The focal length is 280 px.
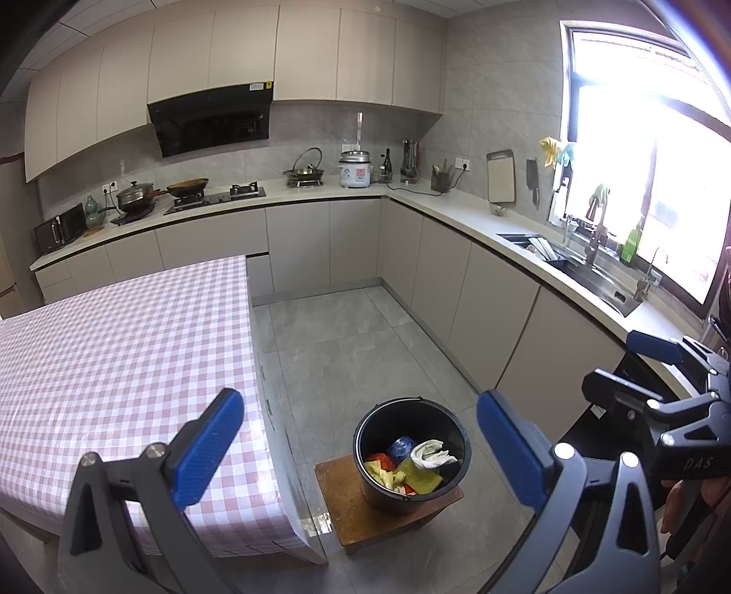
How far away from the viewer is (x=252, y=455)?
27.3cm

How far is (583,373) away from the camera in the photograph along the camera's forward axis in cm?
73.6

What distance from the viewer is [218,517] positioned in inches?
7.99

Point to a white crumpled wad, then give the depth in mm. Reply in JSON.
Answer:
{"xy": [430, 453], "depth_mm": 550}

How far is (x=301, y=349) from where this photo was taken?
1664mm

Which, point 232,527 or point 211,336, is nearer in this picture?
point 232,527

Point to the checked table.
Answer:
(114, 347)

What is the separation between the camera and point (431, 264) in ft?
5.144

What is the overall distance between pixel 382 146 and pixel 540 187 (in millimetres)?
1441

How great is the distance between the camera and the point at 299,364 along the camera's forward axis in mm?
1554

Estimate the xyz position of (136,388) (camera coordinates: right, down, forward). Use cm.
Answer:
(-34.6, 12.0, 32.5)

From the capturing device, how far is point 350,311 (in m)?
2.016

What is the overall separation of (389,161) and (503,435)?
2.360m

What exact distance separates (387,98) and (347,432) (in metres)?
2.186

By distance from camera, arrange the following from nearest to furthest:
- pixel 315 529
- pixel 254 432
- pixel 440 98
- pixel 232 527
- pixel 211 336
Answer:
pixel 232 527
pixel 254 432
pixel 211 336
pixel 315 529
pixel 440 98

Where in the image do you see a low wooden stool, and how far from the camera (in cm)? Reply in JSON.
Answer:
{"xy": [352, 512], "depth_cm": 56.2}

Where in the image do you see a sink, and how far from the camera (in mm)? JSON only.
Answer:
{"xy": [585, 274], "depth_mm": 988}

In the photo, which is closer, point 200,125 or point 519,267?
point 519,267

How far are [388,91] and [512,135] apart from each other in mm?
949

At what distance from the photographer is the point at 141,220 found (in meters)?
1.400

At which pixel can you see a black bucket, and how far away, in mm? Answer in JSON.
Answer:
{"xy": [370, 439], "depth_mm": 579}

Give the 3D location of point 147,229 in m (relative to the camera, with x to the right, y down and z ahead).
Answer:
(-1.359, -0.532, 1.382)
